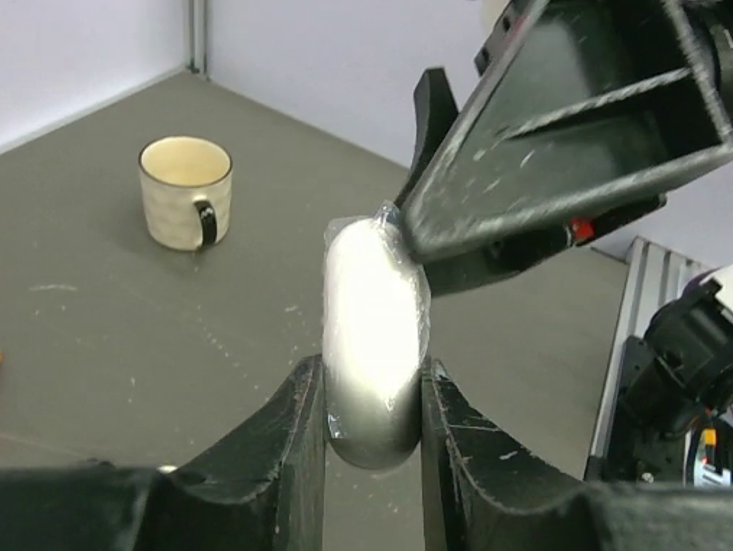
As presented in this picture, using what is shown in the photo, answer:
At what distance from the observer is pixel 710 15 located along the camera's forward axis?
19.8 centimetres

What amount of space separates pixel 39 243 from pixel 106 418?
22.4 cm

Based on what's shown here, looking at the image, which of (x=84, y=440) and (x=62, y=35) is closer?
(x=84, y=440)

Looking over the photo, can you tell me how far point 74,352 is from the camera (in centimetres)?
47.9

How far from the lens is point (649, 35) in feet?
0.476

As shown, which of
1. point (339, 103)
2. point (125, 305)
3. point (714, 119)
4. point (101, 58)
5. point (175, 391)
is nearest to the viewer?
point (714, 119)

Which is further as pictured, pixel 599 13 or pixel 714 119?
pixel 599 13

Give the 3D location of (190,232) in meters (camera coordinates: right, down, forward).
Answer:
(-0.176, -0.043, 0.569)

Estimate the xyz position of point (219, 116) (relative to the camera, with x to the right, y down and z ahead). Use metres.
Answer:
(-0.208, -0.223, 0.806)

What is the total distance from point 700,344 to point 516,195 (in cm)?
39.1

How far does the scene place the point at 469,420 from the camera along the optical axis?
101 millimetres

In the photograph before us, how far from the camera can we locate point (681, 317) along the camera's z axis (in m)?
0.456

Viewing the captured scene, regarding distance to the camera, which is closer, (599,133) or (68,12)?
(599,133)

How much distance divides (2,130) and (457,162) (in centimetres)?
71.3

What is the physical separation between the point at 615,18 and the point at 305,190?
0.581 meters

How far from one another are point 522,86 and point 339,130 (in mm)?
775

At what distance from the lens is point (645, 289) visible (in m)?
0.702

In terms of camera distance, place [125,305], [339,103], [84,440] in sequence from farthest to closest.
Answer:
1. [339,103]
2. [125,305]
3. [84,440]

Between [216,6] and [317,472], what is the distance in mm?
914

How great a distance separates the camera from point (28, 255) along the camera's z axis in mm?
548

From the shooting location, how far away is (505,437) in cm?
9.4

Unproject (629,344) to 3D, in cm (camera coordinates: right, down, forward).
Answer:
(28.7, 7.6, 60.8)

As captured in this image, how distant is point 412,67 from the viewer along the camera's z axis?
787 mm
